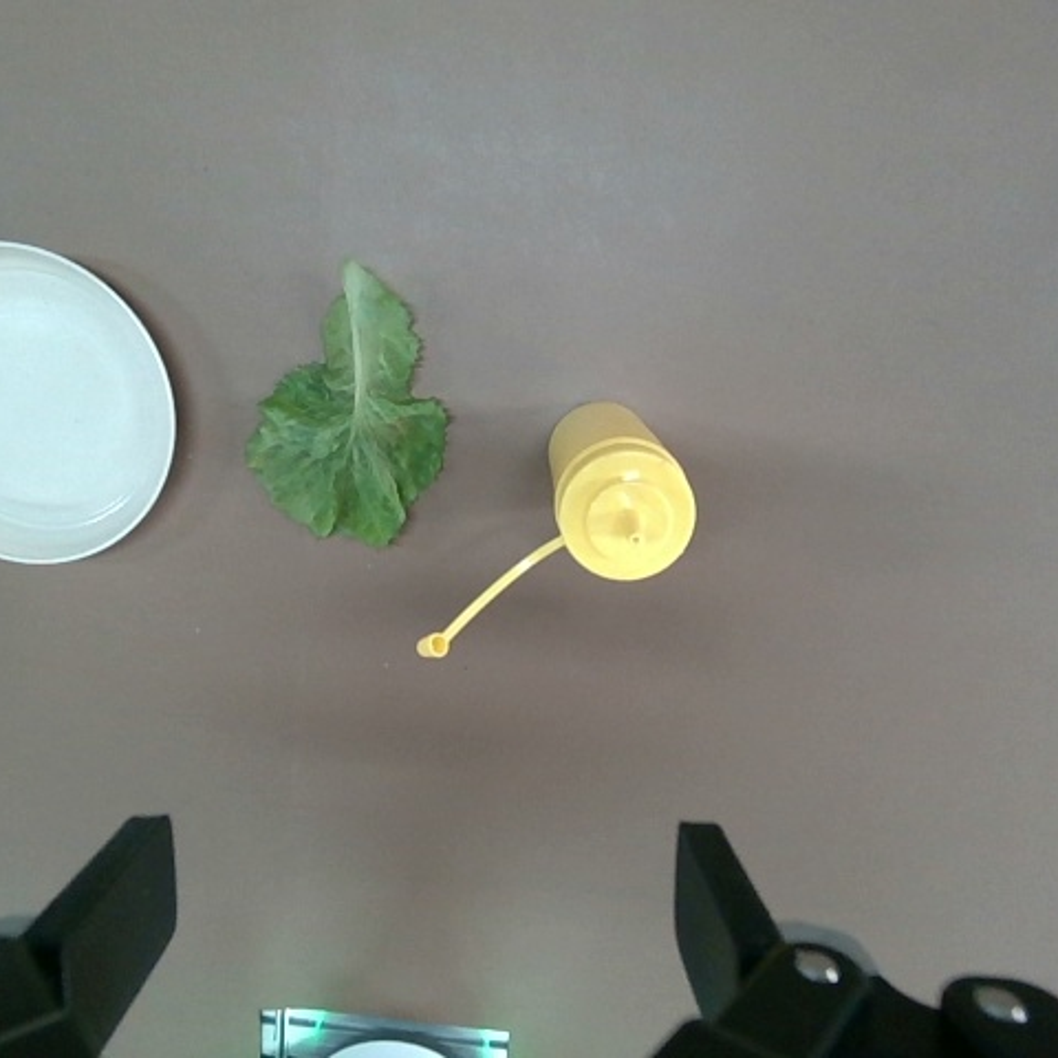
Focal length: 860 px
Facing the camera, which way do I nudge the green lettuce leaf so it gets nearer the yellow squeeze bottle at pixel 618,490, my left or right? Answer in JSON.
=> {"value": "left"}
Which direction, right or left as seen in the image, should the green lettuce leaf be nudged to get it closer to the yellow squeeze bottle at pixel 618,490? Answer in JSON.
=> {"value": "right"}
